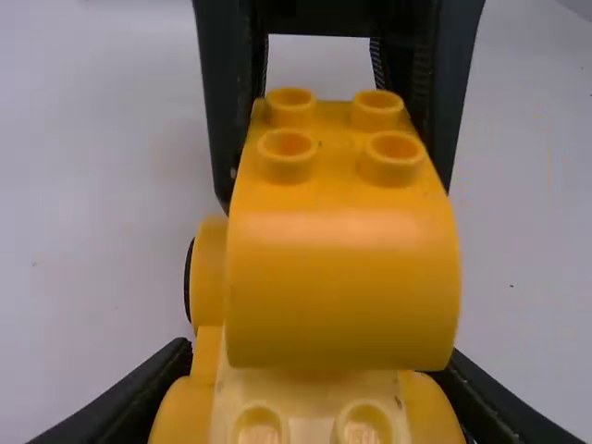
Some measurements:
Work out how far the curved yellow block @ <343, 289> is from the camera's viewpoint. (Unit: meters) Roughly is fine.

~0.05 meters

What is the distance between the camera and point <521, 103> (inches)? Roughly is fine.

~9 inches

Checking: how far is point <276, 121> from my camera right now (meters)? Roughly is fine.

~0.07 meters

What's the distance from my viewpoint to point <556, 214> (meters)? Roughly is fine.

~0.15 meters

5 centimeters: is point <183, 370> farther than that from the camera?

Yes

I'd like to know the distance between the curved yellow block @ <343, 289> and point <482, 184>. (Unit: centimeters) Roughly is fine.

~14 centimeters

